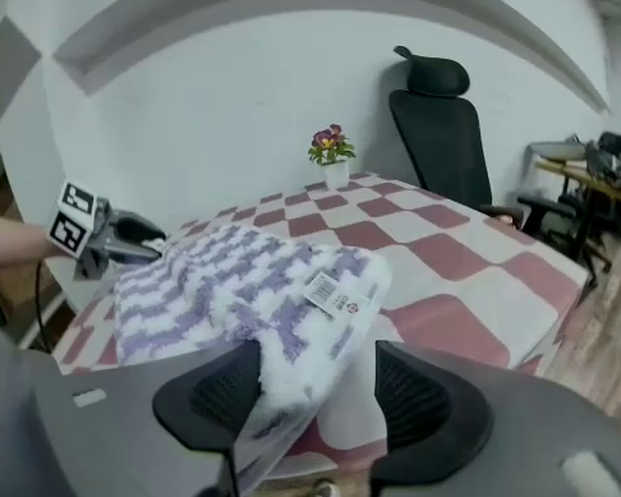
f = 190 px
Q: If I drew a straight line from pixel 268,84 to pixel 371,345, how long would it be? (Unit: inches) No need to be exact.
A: 27 in
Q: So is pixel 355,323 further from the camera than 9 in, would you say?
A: no
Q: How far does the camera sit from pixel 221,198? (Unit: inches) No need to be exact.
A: 24 in
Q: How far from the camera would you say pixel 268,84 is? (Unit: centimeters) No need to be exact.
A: 48 cm
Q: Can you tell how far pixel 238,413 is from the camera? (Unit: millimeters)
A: 69 mm
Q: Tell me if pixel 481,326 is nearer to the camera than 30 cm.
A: yes
